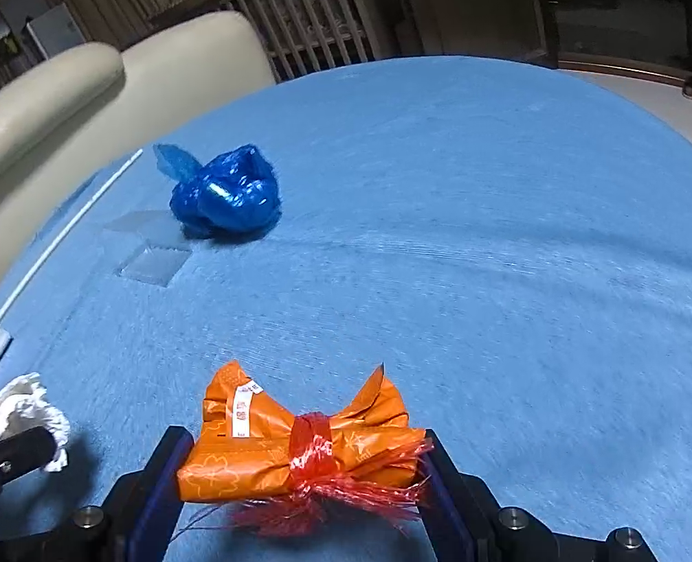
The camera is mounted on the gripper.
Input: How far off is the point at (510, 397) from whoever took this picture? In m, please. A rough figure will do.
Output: 0.17 m
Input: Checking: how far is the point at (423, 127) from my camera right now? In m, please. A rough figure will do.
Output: 0.39 m
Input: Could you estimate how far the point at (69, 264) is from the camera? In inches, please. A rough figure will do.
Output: 17 in
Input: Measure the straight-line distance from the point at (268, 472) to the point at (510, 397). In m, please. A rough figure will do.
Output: 0.12 m
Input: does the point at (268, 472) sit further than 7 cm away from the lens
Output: yes
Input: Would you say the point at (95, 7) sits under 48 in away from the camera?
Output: no
